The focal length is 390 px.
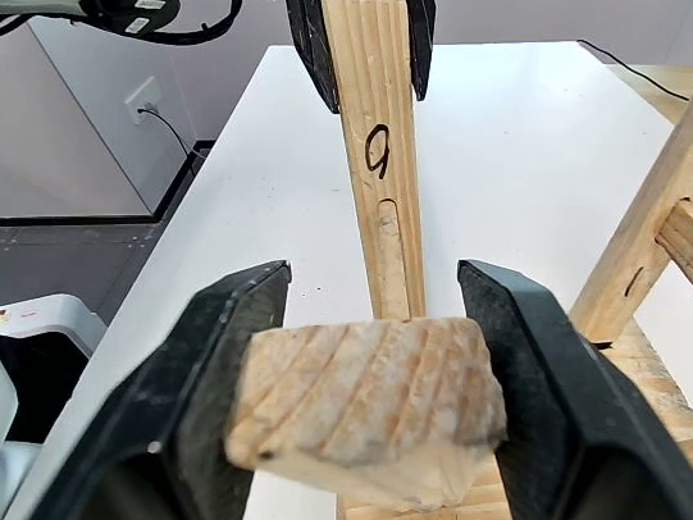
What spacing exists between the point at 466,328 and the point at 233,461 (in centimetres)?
4.7

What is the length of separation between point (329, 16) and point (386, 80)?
0.107 ft

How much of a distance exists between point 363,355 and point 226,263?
35.1 centimetres

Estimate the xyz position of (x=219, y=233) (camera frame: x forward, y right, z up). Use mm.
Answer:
(432, -137, 29)

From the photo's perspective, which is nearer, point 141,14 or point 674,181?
point 674,181

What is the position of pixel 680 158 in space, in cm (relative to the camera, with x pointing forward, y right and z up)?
(17.2, 15.5, 4.7)

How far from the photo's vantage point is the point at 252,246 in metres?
0.413

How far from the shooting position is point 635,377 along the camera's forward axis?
26.3 centimetres

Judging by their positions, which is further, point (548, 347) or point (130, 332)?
point (130, 332)

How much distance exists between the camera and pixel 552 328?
2.43 inches

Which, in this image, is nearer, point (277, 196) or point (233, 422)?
point (233, 422)

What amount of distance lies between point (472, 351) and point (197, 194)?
0.477 meters

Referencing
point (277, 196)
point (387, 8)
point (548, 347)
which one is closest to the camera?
point (548, 347)

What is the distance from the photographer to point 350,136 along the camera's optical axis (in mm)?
178

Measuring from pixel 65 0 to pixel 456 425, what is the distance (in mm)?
351

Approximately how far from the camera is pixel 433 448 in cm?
5.9

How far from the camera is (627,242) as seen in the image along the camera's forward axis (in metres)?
0.208

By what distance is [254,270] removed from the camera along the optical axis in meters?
0.088

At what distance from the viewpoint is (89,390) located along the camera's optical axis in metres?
0.310

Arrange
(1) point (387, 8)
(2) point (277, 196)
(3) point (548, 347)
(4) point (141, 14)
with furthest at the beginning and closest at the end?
(2) point (277, 196) → (4) point (141, 14) → (1) point (387, 8) → (3) point (548, 347)

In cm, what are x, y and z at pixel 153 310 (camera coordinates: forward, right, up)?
(36.0, -17.3, -4.5)

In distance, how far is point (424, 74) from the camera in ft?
0.583
